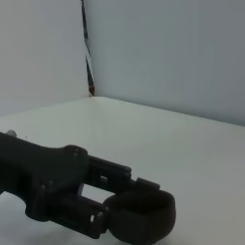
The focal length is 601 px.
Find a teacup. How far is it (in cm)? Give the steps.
Pixel: (140, 217)
Edge pixels: (111, 233), (172, 195)
Apparent span = √((172 − 111)² + (233 − 195)²) = 72 px
Actual span ≈ 5.3 cm
Depth = focal length × actual span / apparent span = 601 × 5.3 / 72 = 44.2 cm
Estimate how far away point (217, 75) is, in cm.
75.9
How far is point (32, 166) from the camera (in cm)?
41.9
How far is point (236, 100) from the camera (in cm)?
74.3
